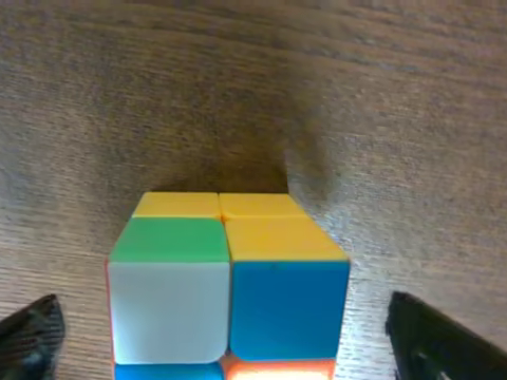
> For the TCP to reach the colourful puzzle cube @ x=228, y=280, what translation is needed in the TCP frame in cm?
Travel 0.3 cm to the right, 2.5 cm up and 1.6 cm back.
